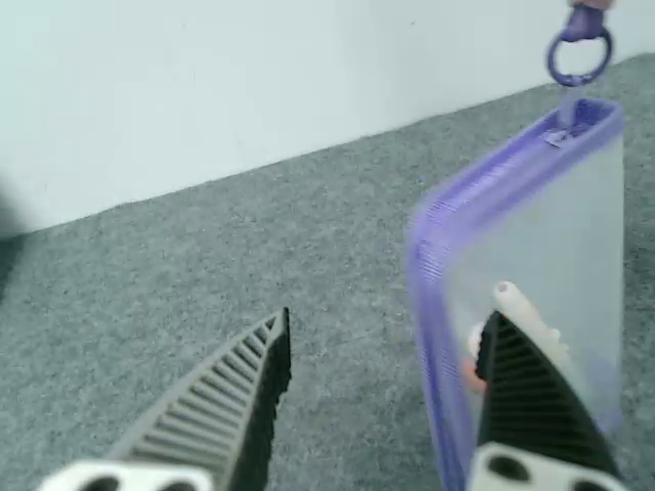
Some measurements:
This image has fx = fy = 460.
Q: From the viewpoint of this shot, is pixel (252,160) under 60 inches away? True or false?
A: true
Q: Say whether pixel (279,466) sits closer to the lens than pixel (321,297) does. True or false?
A: true
Q: How far off is pixel (23,330) from whoever took this picture in inches? Number only.
A: 16.7
Q: Camera-wise, pixel (315,152) or pixel (82,337), which is closer?
A: pixel (82,337)
